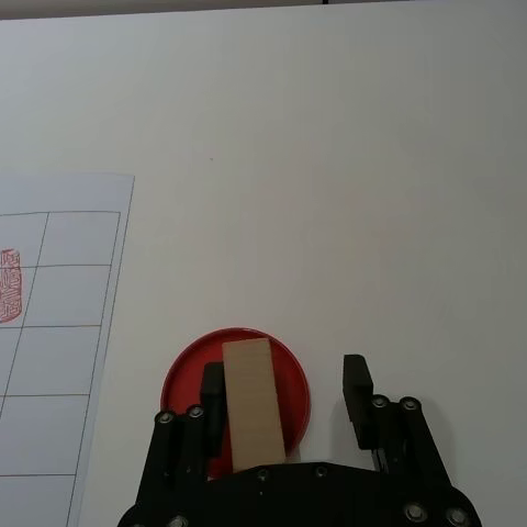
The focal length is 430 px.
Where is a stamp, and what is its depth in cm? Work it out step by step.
Position in the image: (249, 401)
Edges: (227, 407), (276, 400)
Apparent span = √((276 − 227)² + (407 − 400)²) = 49 px
Real span ≈ 1.9 cm
Distance = focal length × real span ÷ apparent span = 430 × 1.9 ÷ 49 = 16.7 cm
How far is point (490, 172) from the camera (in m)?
0.26
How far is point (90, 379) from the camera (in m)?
0.21
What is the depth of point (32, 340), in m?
0.22
